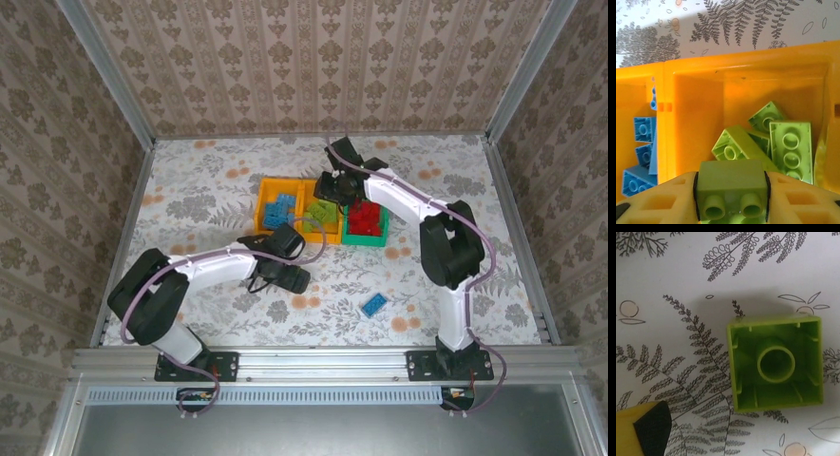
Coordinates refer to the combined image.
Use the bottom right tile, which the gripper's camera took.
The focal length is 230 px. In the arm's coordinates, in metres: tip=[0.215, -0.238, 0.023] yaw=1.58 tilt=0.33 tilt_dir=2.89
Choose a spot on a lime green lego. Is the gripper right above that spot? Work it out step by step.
Lime green lego: at (774, 362)
Where the gripper would land: (763, 411)
Error right in the image ≈ 0.006 m
Error up in the image ≈ 0.019 m
Image right, in the arm's axes = (cos(yaw), sin(yaw)) = (cos(1.58), sin(1.58)) = (-0.009, 1.000)
Image up, in the arm's axes = (-sin(yaw), cos(yaw)) = (-1.000, -0.009)
Move = error right · image right + error up · image up = 0.006 · (-0.009, 1.000) + 0.019 · (-1.000, -0.009) = (-0.019, 0.006) m
Goal = tip + move = (0.215, -0.238) + (-0.019, 0.006) = (0.196, -0.232) m
Distance to move = √((-0.019)² + 0.006²) = 0.01992 m
Lined up (within 0.02 m)? 0.01992 < 0.02, so yes
